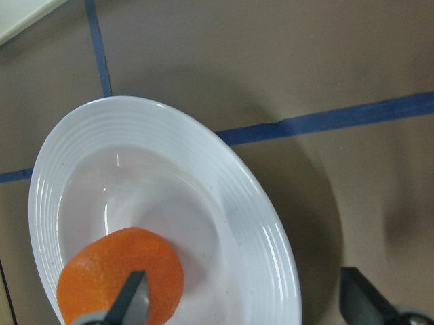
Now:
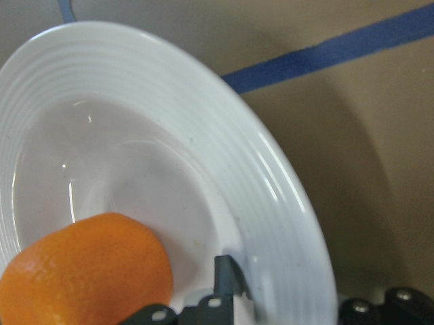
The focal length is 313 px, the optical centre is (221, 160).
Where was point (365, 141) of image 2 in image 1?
[305, 187]
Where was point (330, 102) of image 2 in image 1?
[284, 158]
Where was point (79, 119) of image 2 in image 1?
[109, 151]
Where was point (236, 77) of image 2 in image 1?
[223, 132]
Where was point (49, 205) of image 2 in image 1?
[77, 210]
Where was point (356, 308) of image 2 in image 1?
on the gripper
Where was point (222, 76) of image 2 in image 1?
[214, 130]
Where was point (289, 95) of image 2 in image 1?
[258, 150]
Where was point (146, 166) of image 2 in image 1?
[154, 188]
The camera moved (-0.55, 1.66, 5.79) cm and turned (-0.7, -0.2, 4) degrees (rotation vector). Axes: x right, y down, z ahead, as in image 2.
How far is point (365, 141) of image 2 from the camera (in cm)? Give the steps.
In image 1: (305, 187)
Lens distortion: small
Without the rotation = (305, 187) rotated by (0.7, 0.2, -4) degrees = (308, 177)
Disparity in x = 308 - 365 = -57 px
Pixels from centre = 308 - 221 = 87 px
Depth = (focal length · move right - pixels from centre · move ahead) / disparity = (313 · (-0.55) - 87 · 5.79) / (-57) = (-172.15 - 503.73) / (-57) = -675.88 / (-57) = 11.9 cm
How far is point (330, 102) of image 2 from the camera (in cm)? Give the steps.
In image 1: (284, 158)
Lens distortion: small
Without the rotation = (284, 158) rotated by (0.7, 0.2, -4) degrees = (285, 150)
Disparity in y = 150 - 102 = 48 px
Pixels from centre = 150 - 160 = -10 px
Depth = (focal length · move down - pixels from centre · move ahead) / disparity = (313 · 1.66 - (-10) · 5.79) / 48 = (519.58 - (-57.9)) / 48 = 577.48 / 48 = 12.0 cm
